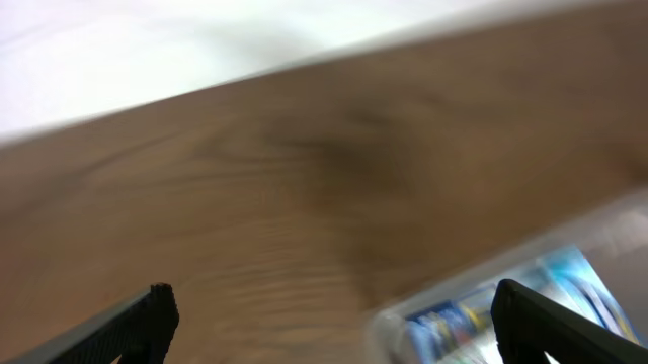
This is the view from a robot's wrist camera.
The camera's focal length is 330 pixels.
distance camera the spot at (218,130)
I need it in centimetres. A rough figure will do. 45 centimetres
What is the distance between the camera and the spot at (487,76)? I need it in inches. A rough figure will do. 17 inches
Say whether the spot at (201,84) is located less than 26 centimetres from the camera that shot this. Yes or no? no
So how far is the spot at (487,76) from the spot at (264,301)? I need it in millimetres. 405 millimetres
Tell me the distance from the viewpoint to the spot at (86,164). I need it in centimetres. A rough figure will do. 45 centimetres
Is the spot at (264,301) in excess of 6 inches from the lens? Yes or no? yes
